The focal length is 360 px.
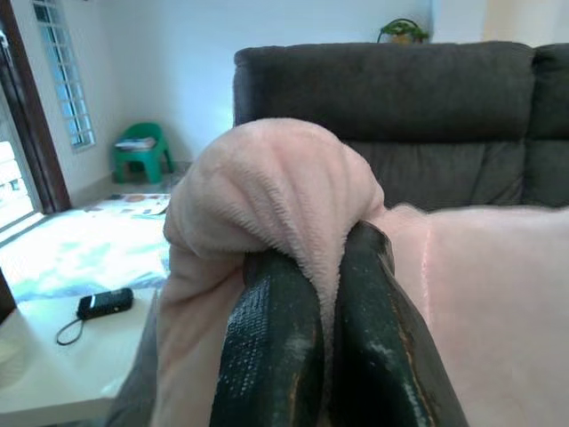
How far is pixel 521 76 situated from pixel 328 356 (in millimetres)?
948

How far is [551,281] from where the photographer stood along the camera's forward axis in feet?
0.335

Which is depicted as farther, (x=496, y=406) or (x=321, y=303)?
(x=496, y=406)

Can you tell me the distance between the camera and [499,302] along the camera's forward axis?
0.100 m

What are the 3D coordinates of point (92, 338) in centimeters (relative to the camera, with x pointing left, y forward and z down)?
(43.3, 79.3, 28.3)

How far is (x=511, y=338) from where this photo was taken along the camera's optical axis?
9.5 cm

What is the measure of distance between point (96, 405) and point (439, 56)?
3.255 feet

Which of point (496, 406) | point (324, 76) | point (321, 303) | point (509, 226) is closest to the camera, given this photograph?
point (321, 303)

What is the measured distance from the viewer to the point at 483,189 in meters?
0.828

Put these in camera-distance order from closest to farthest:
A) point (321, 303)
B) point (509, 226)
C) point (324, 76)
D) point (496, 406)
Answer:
point (321, 303)
point (496, 406)
point (509, 226)
point (324, 76)

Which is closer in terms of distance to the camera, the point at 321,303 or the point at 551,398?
the point at 321,303

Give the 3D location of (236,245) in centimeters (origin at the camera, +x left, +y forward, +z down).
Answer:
(1.2, 8.1, 0.8)

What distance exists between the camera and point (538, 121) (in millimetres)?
820

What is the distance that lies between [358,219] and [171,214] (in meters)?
0.057

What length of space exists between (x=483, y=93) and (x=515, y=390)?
85.3 cm

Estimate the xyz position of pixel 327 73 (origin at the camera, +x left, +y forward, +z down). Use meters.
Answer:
(-0.089, 0.792, -0.302)

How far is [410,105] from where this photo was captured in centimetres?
79.7

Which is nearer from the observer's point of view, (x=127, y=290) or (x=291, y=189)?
(x=291, y=189)

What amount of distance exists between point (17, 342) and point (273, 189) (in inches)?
38.55

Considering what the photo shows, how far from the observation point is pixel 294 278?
0.064 m

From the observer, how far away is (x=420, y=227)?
4.57 inches

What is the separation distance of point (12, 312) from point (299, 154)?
1.100 meters

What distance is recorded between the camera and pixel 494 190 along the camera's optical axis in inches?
32.67
